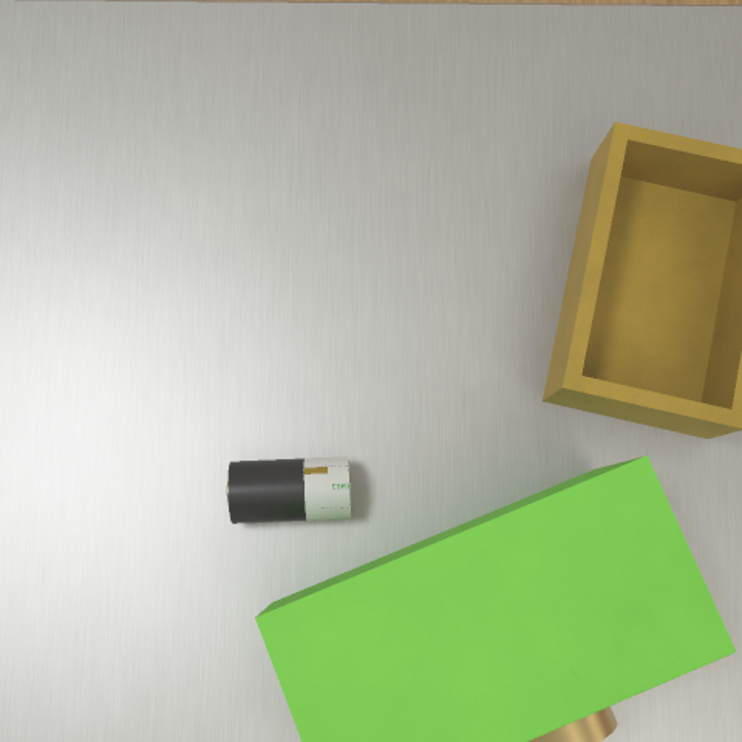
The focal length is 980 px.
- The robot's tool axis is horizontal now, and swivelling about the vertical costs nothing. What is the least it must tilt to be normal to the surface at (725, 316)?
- 0°
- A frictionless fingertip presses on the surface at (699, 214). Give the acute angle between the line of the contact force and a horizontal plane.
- 90°
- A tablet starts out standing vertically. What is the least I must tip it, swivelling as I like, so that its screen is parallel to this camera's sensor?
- 80°
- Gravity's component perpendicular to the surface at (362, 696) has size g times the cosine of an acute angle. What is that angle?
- 0°
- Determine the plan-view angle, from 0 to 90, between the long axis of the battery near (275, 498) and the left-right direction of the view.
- 3°
